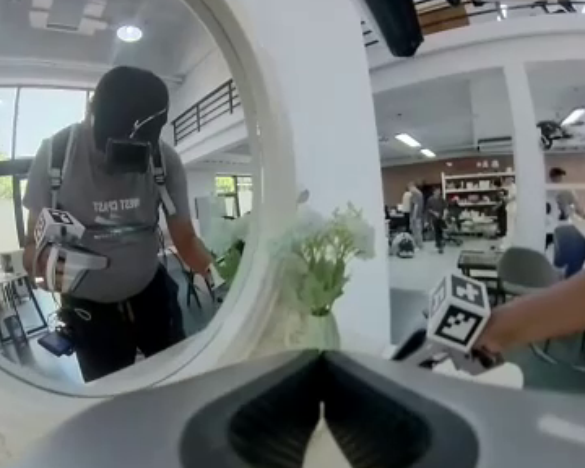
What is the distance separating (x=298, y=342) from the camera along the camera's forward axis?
16.40 inches

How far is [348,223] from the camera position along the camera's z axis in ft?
1.108

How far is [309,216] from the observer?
350 mm

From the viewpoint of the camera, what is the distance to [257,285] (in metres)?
0.383

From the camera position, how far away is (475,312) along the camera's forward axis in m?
0.262

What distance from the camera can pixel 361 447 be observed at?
0.078 metres

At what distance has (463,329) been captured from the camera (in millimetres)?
270

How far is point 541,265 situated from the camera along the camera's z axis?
43.98 inches

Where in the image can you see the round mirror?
(82,56)
